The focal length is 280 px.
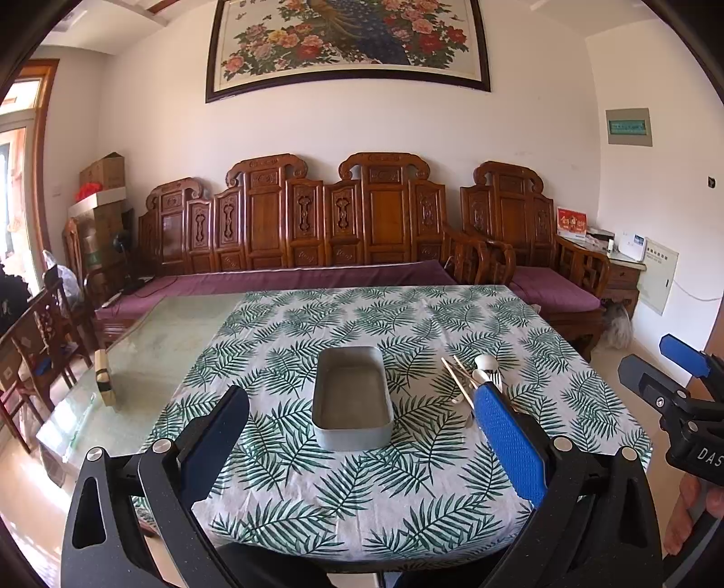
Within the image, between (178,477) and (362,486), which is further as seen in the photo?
(362,486)

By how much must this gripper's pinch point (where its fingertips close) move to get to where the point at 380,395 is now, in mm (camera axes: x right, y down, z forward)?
(34, 126, 360)

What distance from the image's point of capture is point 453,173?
1.466 metres

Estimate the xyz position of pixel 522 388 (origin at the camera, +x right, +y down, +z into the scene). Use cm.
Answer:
(32.4, 16.3, 47.7)

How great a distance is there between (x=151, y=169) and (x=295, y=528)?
2.202 meters

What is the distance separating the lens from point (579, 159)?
4.370ft

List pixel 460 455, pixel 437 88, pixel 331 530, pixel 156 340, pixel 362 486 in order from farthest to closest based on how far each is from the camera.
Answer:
pixel 437 88
pixel 156 340
pixel 460 455
pixel 362 486
pixel 331 530

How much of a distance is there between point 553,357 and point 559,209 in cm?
148.0

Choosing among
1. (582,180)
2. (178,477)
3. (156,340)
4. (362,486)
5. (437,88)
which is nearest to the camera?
(178,477)

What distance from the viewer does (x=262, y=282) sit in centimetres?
134.3

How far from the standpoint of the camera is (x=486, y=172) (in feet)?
4.650

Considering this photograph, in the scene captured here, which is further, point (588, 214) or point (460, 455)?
point (588, 214)

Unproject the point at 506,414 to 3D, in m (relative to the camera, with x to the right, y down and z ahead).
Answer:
(0.053, 0.039, 0.087)

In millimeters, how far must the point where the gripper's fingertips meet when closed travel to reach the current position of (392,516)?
279

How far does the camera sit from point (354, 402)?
47.6 cm

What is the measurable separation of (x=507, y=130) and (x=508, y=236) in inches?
27.92

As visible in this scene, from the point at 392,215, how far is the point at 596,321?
50.35 inches

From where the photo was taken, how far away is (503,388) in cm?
48.5

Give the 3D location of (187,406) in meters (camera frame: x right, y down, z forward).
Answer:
(-0.343, 0.194, 0.445)

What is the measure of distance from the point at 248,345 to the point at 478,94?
183.6cm

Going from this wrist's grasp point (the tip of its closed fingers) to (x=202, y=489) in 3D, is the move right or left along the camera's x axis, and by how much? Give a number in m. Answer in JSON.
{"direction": "left", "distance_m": 0.051}

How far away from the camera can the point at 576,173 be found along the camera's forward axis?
1373mm

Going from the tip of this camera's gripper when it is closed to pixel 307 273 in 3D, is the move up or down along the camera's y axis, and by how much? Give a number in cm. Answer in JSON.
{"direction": "up", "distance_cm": 21.3}

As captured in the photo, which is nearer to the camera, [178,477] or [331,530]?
[178,477]

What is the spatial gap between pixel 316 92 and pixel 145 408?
170.5 centimetres

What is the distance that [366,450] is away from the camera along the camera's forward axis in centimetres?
38.4

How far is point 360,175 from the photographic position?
4.745ft
